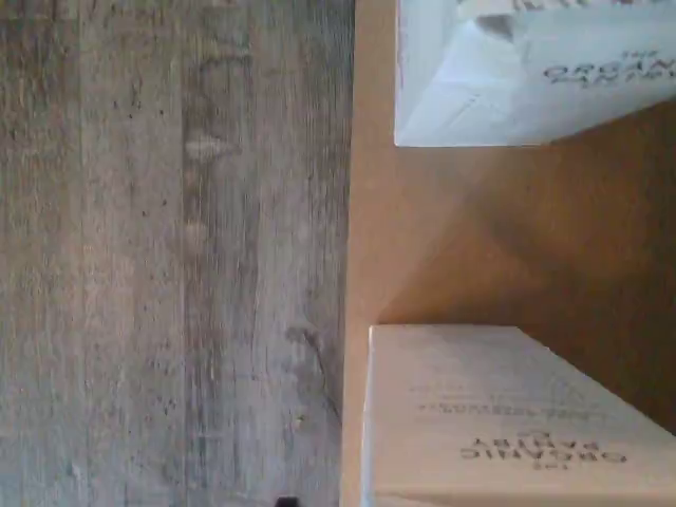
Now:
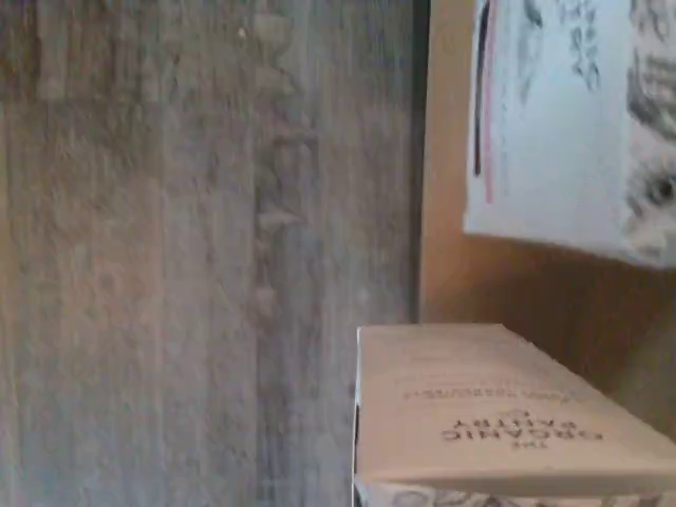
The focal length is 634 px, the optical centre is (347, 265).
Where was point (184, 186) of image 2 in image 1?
[105, 110]
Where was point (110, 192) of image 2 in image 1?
[25, 116]
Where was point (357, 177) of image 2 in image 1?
[294, 102]
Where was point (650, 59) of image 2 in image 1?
out of view
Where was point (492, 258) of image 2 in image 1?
[427, 173]
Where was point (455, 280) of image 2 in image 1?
[387, 198]
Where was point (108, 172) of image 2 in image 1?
[23, 94]
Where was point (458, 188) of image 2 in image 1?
[390, 95]
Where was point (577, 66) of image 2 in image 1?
out of view
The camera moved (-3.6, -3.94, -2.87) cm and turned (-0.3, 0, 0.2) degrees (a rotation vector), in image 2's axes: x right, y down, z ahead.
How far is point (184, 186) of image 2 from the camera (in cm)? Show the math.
Match in image 1: (105, 110)
Lens distortion: small
Corrected for the turn = (105, 110) rotated by (0.3, 0, -0.2) degrees = (104, 107)
Disparity in x = 104 - 184 = -80 px
Pixels from centre = 104 - 347 = -243 px
Depth = (focal length * move right - pixels from centre * move ahead) / disparity = (634 * (-3.6) - (-243) * (-2.87)) / (-80) = (-2282.4 - 697.41) / (-80) = -2979.81 / (-80) = 37.2 cm
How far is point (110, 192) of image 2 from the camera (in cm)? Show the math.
Match in image 1: (25, 116)
Lens distortion: small
Corrected for the turn = (25, 116) rotated by (0.3, 0, -0.2) degrees = (24, 114)
Disparity in x = 24 - 110 = -86 px
Pixels from centre = 24 - 347 = -323 px
Depth = (focal length * move right - pixels from centre * move ahead) / disparity = (634 * (-3.6) - (-323) * (-2.87)) / (-86) = (-2282.4 - 927.01) / (-86) = -3209.41 / (-86) = 37.3 cm
